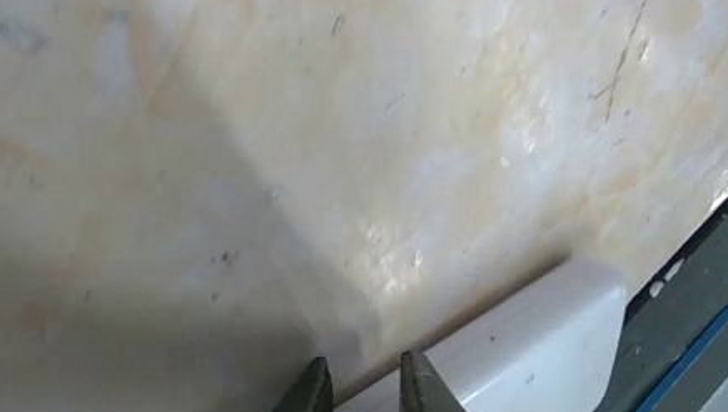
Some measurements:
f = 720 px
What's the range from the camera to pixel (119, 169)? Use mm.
about 102 mm
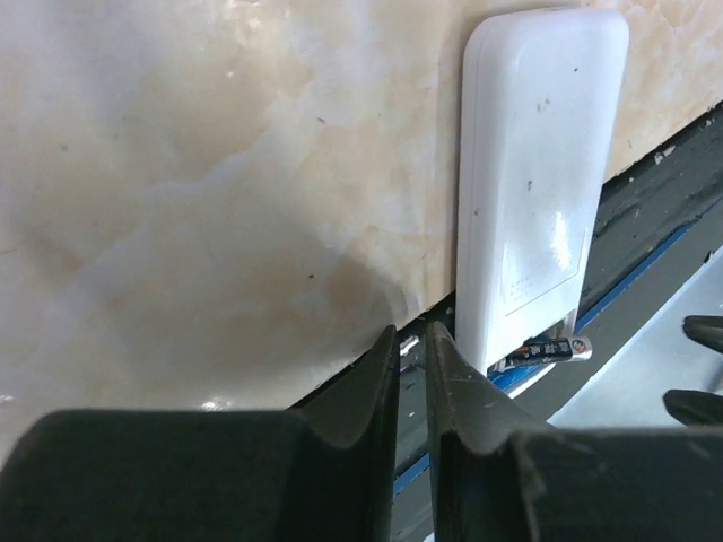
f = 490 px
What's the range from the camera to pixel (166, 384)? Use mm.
about 111 mm
